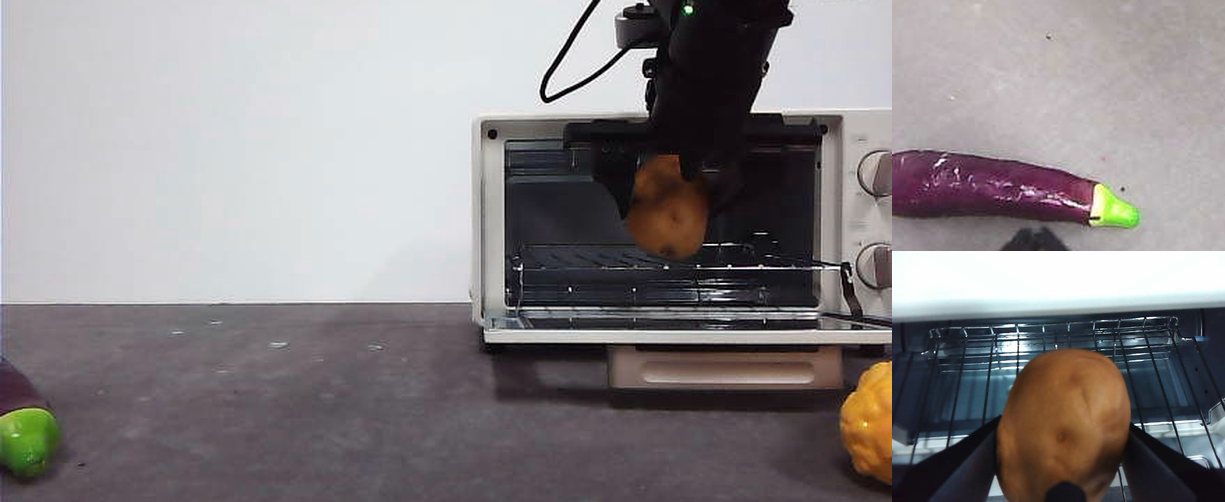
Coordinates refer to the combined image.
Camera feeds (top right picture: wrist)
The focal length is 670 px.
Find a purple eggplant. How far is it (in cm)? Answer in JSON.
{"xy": [993, 186], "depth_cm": 39.9}
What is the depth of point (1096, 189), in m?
0.40
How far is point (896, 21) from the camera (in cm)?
52.9
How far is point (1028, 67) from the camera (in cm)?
48.7
